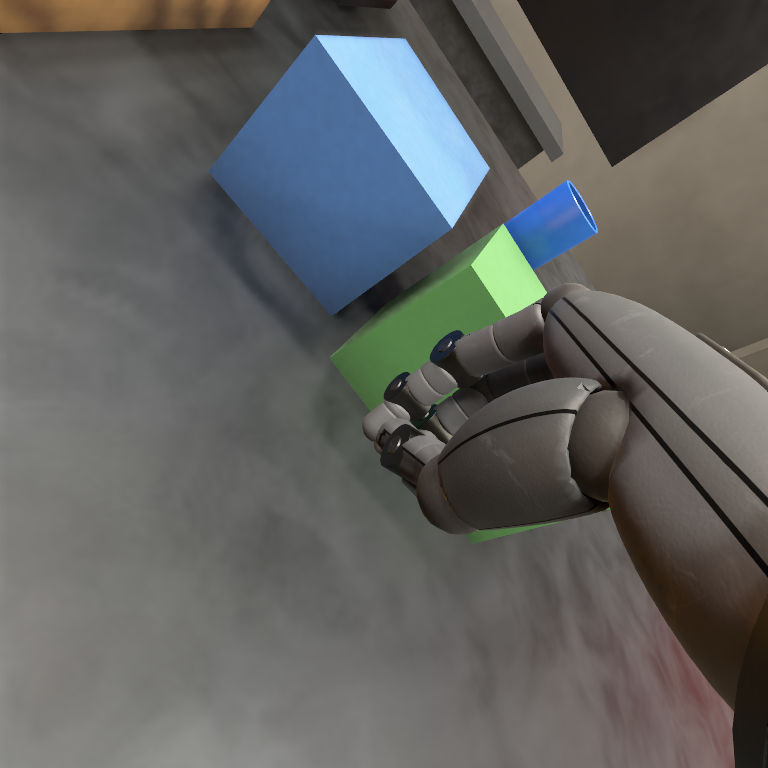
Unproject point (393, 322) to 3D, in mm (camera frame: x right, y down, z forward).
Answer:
(4, -28, 213)

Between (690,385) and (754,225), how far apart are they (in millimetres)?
4557

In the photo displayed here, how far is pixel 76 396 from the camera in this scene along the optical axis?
141 millimetres

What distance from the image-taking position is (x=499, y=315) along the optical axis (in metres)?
0.193

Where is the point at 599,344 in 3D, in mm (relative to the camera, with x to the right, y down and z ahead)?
(40, -7, 87)

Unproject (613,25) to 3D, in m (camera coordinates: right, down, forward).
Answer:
(0.226, -0.353, 0.465)

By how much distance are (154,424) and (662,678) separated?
438 millimetres

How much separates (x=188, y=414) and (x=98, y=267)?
2.34 inches

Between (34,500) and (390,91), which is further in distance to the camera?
(390,91)

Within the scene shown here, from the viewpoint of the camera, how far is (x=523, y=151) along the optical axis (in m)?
1.867

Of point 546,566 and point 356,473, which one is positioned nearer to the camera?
point 356,473

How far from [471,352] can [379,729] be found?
5.58 inches

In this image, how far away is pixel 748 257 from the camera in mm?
3661

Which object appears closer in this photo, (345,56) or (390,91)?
(345,56)

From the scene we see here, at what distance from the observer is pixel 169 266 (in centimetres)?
18.6

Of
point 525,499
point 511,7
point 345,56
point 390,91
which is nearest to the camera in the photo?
point 525,499

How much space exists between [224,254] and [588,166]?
4082 millimetres

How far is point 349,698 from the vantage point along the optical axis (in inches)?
6.59

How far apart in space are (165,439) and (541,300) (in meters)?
0.125

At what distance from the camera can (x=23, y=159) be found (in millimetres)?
159

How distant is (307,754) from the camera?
149mm

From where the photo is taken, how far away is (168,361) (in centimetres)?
16.9

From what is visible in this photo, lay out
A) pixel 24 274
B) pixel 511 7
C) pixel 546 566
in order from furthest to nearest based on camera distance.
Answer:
pixel 511 7
pixel 546 566
pixel 24 274
